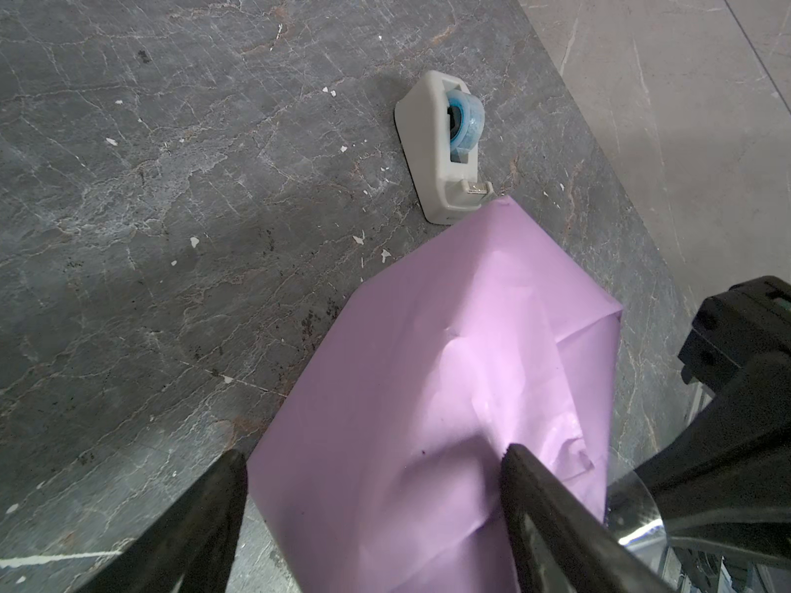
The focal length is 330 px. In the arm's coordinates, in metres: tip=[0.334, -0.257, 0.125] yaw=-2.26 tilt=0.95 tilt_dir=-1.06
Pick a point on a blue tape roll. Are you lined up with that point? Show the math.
Blue tape roll: pixel (465, 104)
Where the gripper would land if lowered vertically: (371, 472)
Offset right in the picture ~ 0.110 m
Offset up in the picture ~ 0.239 m
Picture right, in the arm's axes = (cos(yaw), sin(yaw)) = (cos(-2.26), sin(-2.26)) = (-0.636, -0.772)
Picture up, in the arm's axes = (-sin(yaw), cos(yaw)) = (0.772, -0.636)
Move = offset right * picture right + offset up * picture up = 0.110 * (-0.636, -0.772) + 0.239 * (0.772, -0.636) = (0.115, -0.237) m
Goal = tip + move = (0.334, -0.257) + (0.115, -0.237) = (0.449, -0.494) m
Length of the move = sqrt(0.115**2 + (-0.237)**2) = 0.263 m
Lined up (within 0.02 m)? 0.263 >= 0.02, so no
